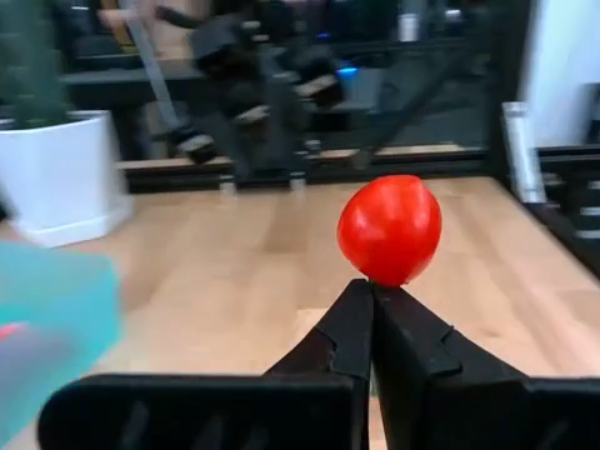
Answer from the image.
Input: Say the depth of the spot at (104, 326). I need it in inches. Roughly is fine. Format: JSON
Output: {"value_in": 13}
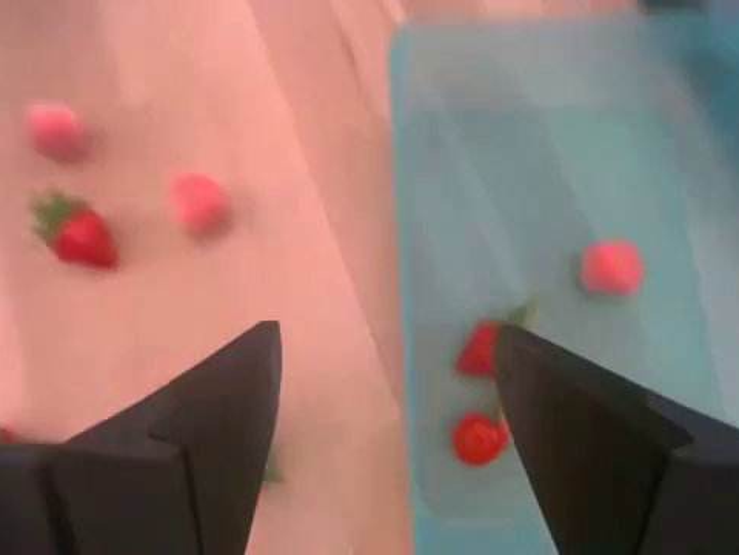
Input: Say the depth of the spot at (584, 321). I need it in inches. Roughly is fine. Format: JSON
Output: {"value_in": 11}
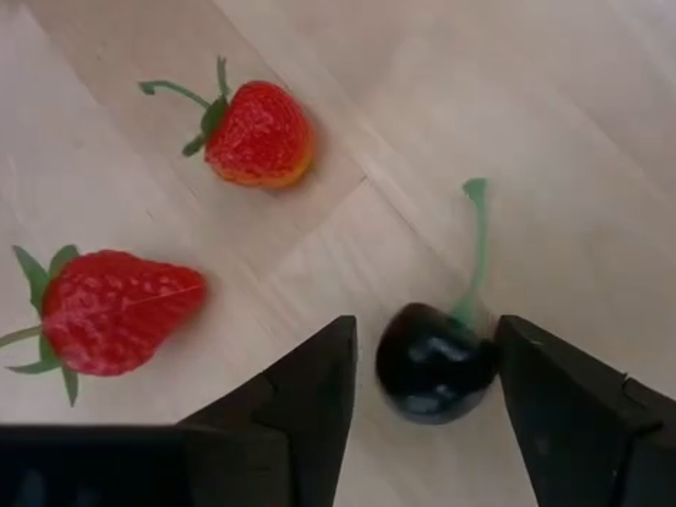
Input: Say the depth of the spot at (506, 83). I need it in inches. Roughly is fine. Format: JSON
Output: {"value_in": 4}
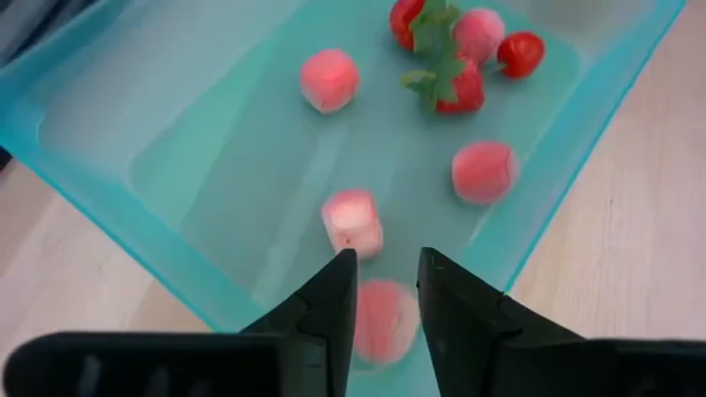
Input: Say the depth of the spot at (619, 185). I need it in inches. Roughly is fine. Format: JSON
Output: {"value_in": 8}
